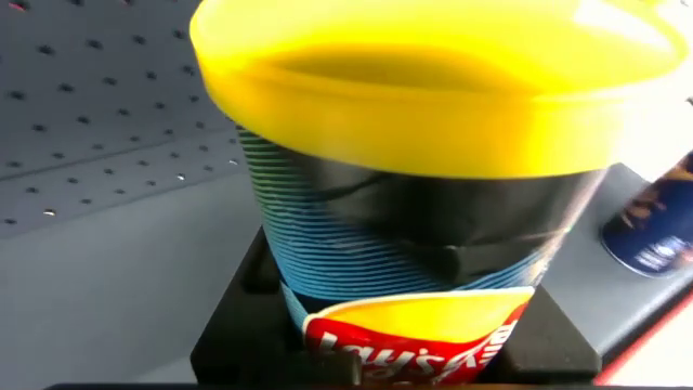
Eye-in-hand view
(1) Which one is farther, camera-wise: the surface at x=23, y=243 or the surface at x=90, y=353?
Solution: The surface at x=23, y=243, by depth.
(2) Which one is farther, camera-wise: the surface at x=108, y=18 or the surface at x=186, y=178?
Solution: The surface at x=186, y=178, by depth.
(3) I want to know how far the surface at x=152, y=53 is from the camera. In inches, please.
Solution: About 9.3 inches.
